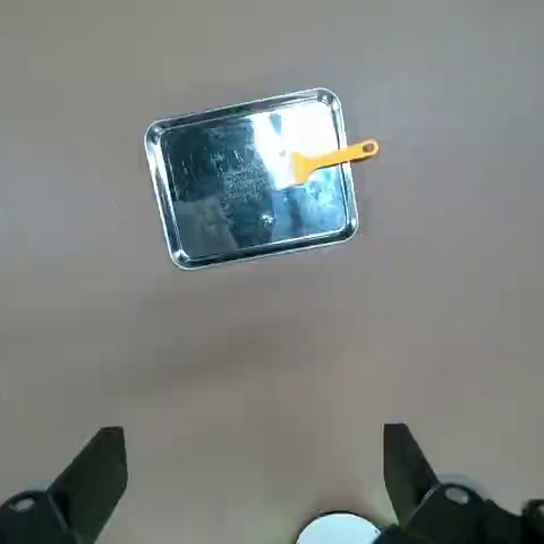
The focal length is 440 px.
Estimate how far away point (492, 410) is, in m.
0.659
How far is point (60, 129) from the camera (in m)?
0.603
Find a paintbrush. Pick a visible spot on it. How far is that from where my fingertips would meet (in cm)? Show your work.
Where the fingertips would meet: pixel (258, 427), depth ~ 15.6 cm
Paintbrush: pixel (332, 160), depth ~ 58.4 cm
Ahead = object depth - fingertip depth = 58.4 - 15.6 = 42.8 cm
Right of the fingertips ~ 7.5 cm
Down from the fingertips ~ -20.6 cm
Straight-line distance = sqrt(ahead**2 + right**2 + down**2) = sqrt(42.8**2 + 7.5**2 + (-20.6)**2) = 48.1 cm
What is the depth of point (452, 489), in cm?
9.5
